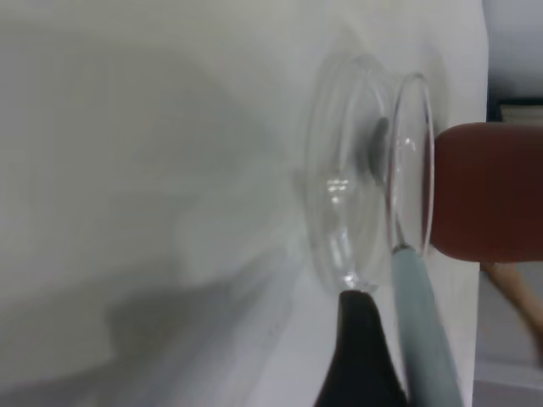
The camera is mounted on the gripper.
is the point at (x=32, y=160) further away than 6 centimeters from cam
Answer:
Yes
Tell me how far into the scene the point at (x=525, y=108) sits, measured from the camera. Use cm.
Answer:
It's 127.7 centimeters away.
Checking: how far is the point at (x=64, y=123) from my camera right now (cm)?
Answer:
About 8.1 centimeters.
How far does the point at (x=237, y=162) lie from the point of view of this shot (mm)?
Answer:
Estimated at 128 millimeters.
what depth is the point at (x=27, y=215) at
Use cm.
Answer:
7.6 centimeters, roughly.
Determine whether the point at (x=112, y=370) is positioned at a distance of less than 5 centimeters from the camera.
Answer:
No
